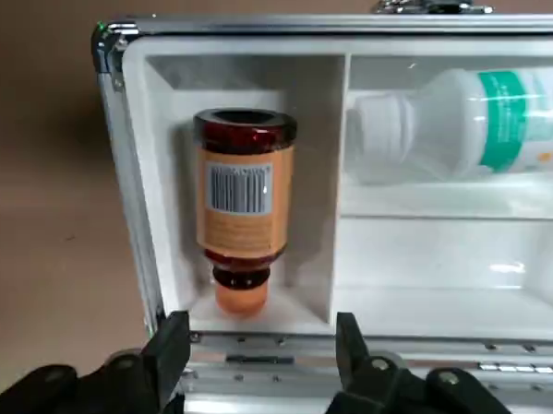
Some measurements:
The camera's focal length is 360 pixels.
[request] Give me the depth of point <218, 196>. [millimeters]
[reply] 155 millimeters
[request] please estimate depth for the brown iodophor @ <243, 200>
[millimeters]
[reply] 154 millimeters
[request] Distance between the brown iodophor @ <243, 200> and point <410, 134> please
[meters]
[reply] 0.074 meters
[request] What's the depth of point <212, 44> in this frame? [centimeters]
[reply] 13.3 centimeters
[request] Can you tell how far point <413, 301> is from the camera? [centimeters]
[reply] 20.6 centimeters
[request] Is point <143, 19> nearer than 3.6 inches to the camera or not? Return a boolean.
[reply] false
